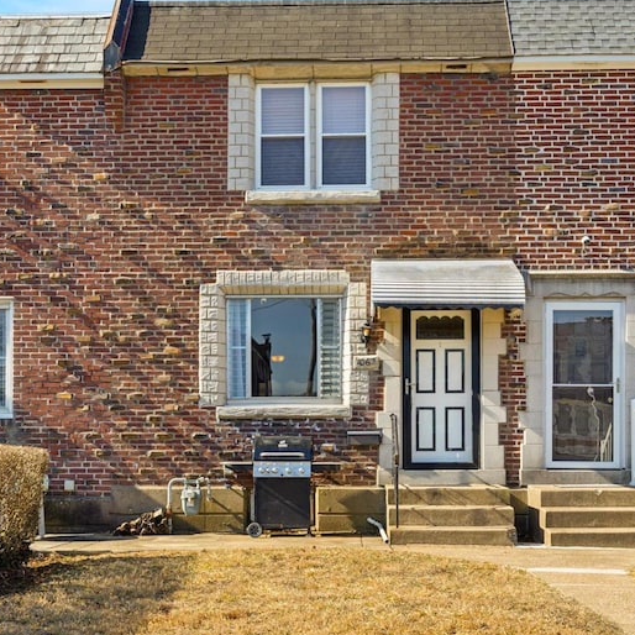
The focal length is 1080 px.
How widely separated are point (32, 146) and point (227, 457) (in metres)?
4.67

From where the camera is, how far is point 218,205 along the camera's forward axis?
44.8 ft

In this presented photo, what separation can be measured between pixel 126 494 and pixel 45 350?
6.86 feet

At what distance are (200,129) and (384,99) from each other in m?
2.36

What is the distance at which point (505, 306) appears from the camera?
12.7 meters

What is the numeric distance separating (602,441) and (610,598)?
4.44m

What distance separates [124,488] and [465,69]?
675 centimetres

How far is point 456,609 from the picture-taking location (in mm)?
8507

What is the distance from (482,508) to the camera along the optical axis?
1258 cm

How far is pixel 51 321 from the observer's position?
13691 mm

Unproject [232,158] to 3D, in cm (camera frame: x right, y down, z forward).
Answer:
(-107, -200, 1362)

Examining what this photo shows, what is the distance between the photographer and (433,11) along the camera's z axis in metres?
14.2

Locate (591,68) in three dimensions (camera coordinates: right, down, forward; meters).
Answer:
(3.43, -3.12, 13.51)

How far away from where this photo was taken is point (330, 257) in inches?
535

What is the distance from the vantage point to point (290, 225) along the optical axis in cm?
1362

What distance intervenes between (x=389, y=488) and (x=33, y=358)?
475 centimetres

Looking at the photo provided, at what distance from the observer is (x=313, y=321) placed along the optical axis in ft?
45.2

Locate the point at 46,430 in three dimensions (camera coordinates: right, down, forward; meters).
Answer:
(-3.41, 1.42, 13.65)
